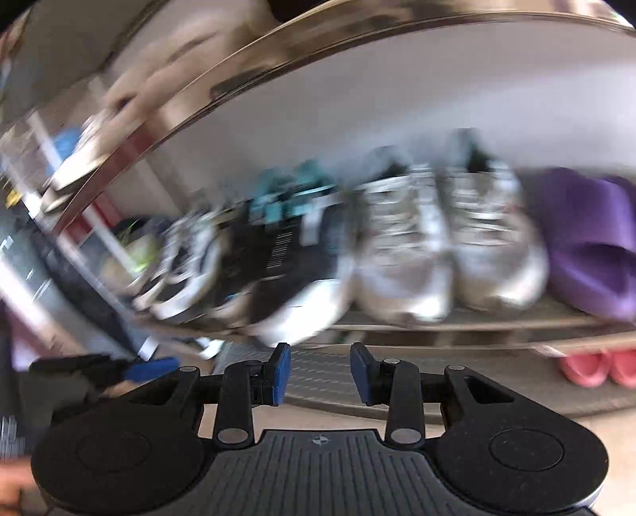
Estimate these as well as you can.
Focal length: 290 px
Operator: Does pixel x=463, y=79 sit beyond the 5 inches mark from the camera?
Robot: yes
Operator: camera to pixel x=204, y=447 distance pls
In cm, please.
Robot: 4.9
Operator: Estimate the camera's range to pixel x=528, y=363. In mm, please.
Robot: 378
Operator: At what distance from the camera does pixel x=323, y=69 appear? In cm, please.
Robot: 37.5
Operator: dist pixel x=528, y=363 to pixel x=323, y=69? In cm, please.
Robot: 57.0
